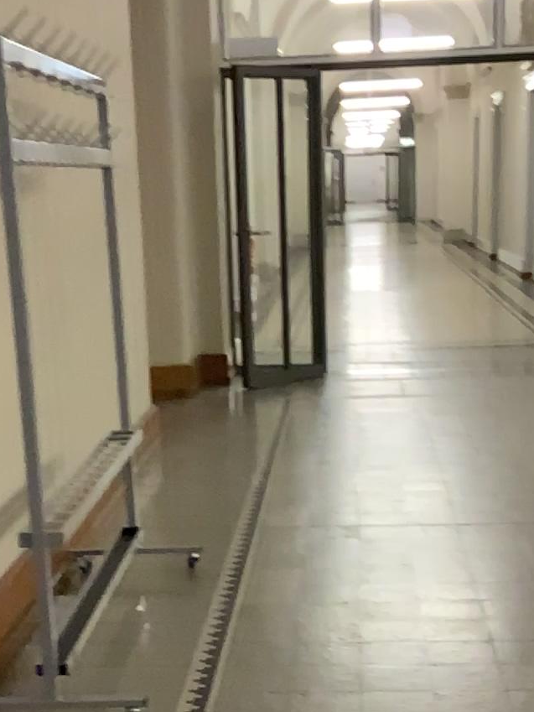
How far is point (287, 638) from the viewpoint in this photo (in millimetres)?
4073

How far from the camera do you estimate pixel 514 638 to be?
4.00 metres

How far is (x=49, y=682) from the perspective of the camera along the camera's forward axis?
143 inches

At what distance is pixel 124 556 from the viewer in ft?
16.1

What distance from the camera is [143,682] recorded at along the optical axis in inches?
147
